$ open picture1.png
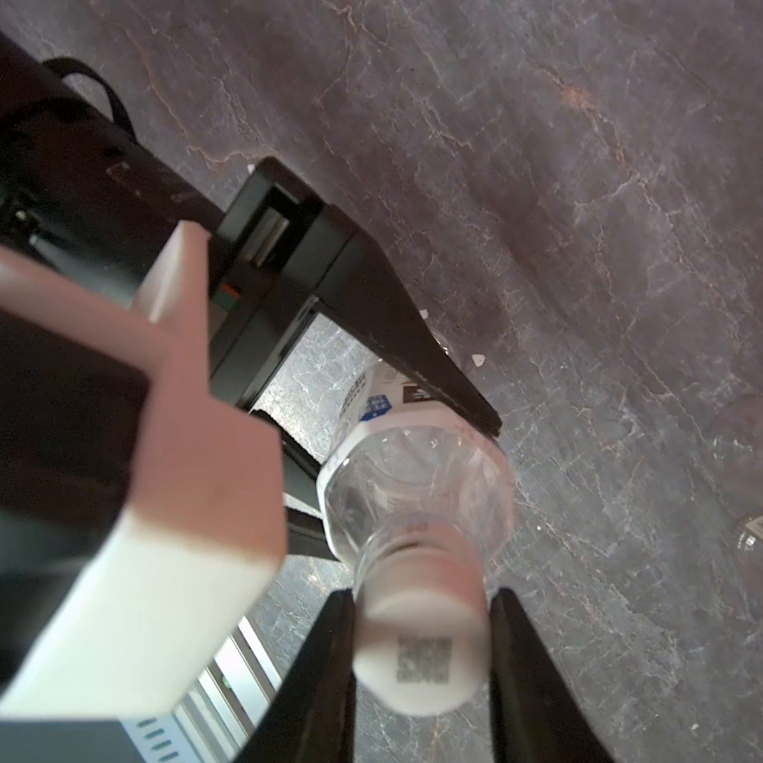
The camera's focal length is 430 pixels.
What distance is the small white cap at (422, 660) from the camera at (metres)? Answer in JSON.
{"value_m": 0.085}
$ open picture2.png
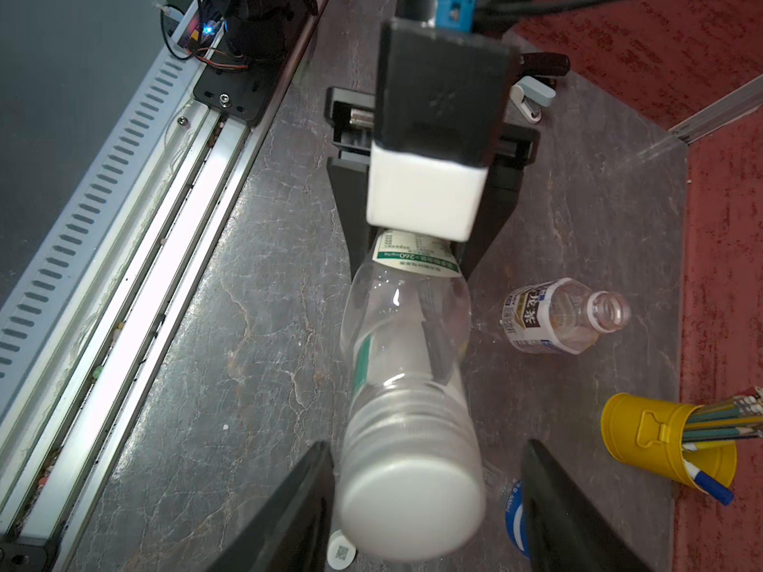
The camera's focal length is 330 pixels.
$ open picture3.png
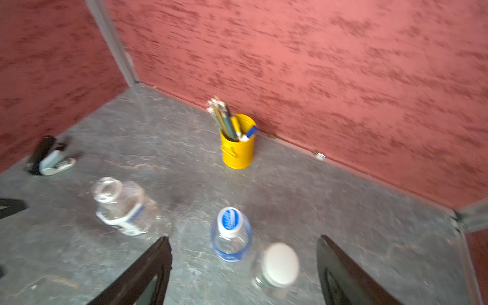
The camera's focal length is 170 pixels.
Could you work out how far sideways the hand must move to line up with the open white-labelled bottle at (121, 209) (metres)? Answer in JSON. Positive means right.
{"right_m": -0.175}
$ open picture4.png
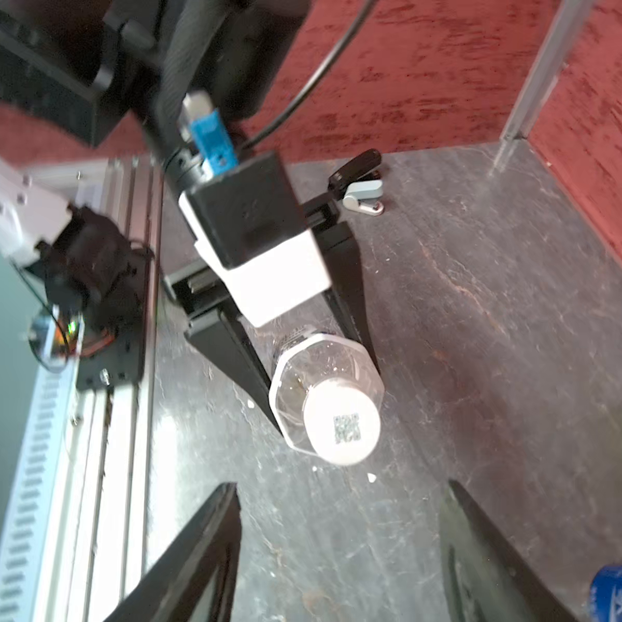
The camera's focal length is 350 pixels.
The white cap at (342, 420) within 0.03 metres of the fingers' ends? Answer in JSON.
{"value": false}
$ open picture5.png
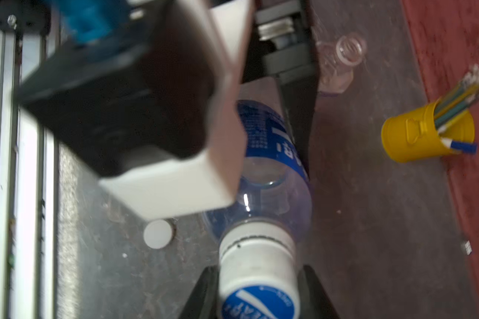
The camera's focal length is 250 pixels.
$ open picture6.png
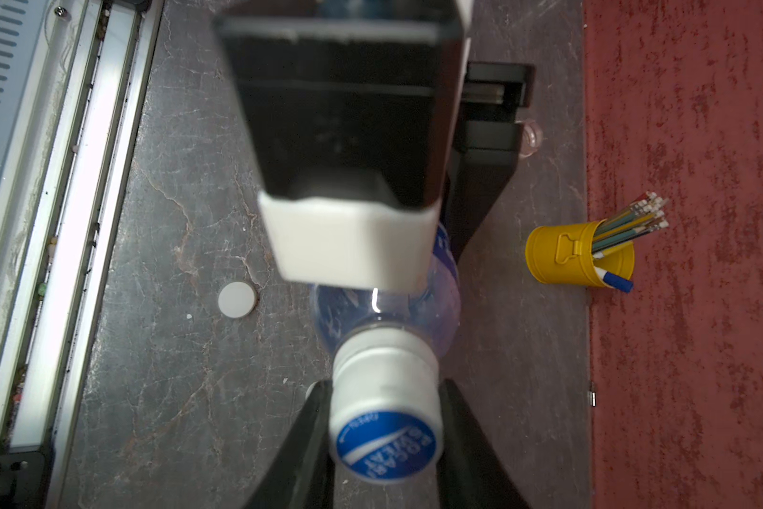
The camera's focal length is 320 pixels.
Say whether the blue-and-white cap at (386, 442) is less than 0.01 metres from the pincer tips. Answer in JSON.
{"value": false}
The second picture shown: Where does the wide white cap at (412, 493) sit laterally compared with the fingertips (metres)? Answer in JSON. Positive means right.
{"right_m": -0.003}
